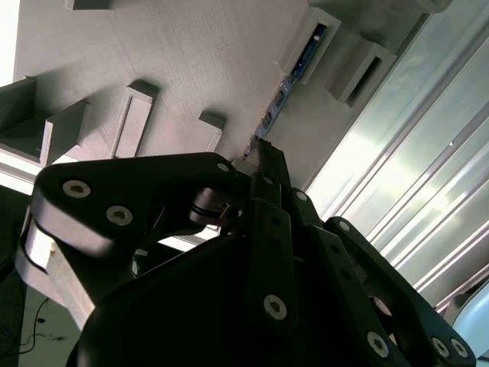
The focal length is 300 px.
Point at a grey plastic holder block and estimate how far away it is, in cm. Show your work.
Pixel: (141, 95)
Edge pixels: (118, 117), (145, 126)
Size in the image = √((145 - 118)² + (126 - 117)²) = 28 px
True size ≈ 1.7 cm
Depth = focal length · true size / size in the image = 300 · 1.7 / 28 = 18.2 cm
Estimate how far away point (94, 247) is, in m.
0.07
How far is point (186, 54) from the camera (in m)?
0.18
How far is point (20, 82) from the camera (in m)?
0.18
